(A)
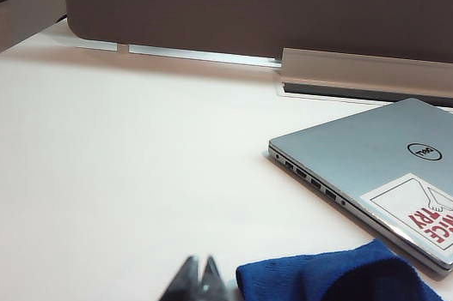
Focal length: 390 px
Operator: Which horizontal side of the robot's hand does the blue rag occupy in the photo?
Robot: right
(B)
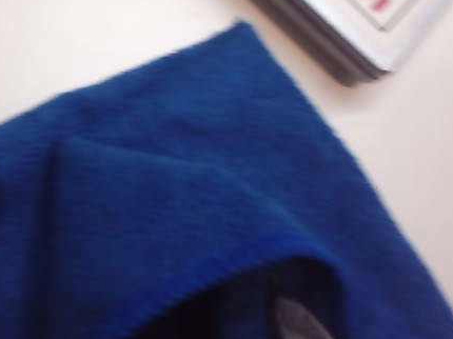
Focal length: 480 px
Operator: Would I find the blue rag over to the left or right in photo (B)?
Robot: left
